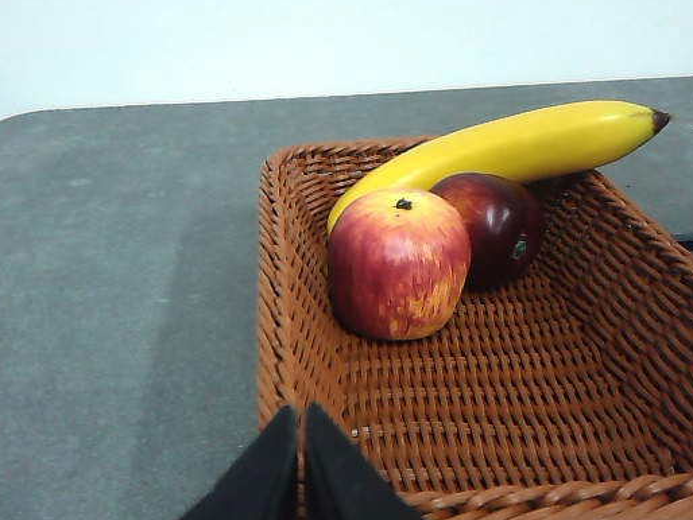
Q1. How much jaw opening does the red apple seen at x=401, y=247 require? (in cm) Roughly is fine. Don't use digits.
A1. seven centimetres

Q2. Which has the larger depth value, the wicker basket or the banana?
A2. the banana

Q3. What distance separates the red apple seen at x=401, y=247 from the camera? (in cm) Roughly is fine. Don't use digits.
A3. twenty-eight centimetres

